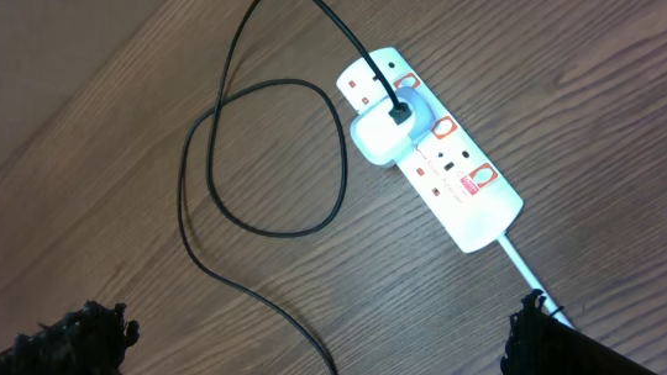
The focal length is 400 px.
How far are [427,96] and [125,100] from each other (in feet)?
1.299

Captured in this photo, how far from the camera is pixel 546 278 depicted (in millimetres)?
344

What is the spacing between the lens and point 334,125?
16.50 inches

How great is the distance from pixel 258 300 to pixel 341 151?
0.183 metres

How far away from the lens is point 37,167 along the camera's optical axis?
1.867ft

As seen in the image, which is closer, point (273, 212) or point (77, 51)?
point (273, 212)

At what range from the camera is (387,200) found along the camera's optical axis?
0.394m

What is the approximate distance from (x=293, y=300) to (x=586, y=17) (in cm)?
37.7

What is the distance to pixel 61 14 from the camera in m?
0.450

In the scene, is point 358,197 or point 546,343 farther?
point 358,197

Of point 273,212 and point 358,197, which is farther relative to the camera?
point 273,212

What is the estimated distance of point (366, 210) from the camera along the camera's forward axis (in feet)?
1.316

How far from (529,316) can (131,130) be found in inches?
20.98

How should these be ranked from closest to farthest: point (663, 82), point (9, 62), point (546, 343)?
point (546, 343)
point (663, 82)
point (9, 62)

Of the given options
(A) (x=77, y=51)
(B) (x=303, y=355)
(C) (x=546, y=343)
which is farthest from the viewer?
(A) (x=77, y=51)

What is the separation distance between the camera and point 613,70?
0.338 meters

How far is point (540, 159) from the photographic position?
352mm

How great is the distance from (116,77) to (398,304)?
0.464m

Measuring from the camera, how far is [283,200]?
43.2cm

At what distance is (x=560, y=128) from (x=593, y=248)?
0.103 m

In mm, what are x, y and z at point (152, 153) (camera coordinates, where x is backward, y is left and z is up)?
(-498, 229, 43)

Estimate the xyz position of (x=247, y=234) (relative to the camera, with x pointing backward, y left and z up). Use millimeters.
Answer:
(-443, 96, -53)

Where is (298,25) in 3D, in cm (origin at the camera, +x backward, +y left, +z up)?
(-44.2, 3.9, 18.1)
